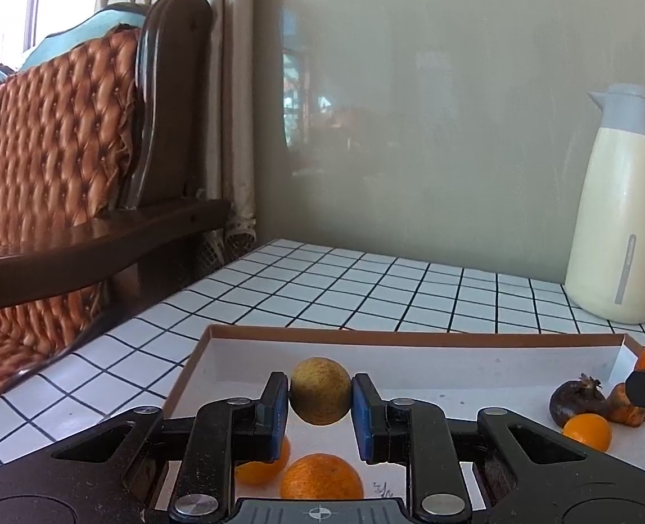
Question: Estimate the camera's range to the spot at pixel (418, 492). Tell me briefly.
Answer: In camera coordinates, the spot at pixel (418, 492) has a depth of 2.5 inches.

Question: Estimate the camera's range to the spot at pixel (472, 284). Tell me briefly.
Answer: In camera coordinates, the spot at pixel (472, 284) has a depth of 20.3 inches.

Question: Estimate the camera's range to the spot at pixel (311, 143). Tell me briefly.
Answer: In camera coordinates, the spot at pixel (311, 143) has a depth of 26.0 inches.

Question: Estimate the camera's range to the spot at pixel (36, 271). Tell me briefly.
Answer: In camera coordinates, the spot at pixel (36, 271) has a depth of 13.1 inches.

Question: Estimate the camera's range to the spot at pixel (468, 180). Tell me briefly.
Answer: In camera coordinates, the spot at pixel (468, 180) has a depth of 22.9 inches.

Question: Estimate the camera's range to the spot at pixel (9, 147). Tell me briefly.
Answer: In camera coordinates, the spot at pixel (9, 147) has a depth of 25.8 inches.

